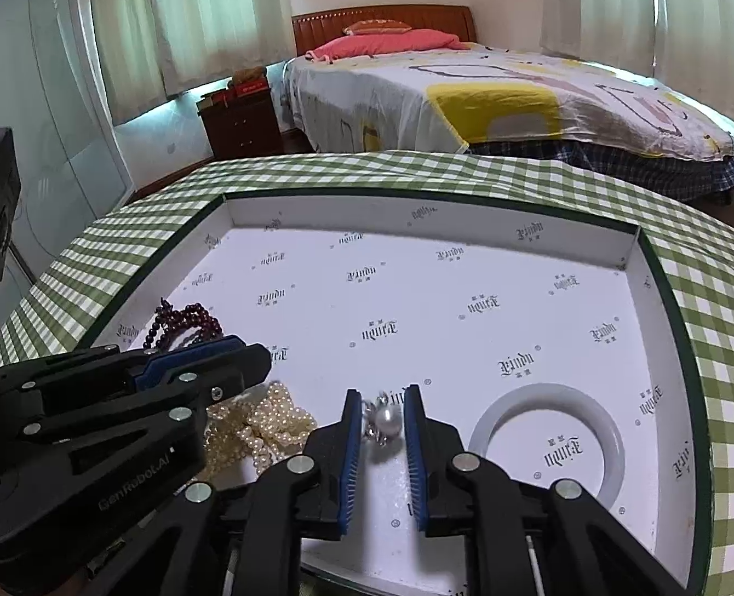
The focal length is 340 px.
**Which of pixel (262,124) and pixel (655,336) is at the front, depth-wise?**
pixel (655,336)

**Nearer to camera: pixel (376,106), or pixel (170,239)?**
Pixel (170,239) is closest.

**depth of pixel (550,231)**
The depth is 7.4 inches.

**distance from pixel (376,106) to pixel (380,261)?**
I get 16.6 inches.

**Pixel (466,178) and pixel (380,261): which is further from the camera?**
My answer is pixel (466,178).

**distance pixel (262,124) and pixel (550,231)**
Estimated: 79.7 inches.

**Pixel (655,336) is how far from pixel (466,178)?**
9.7 inches or so.

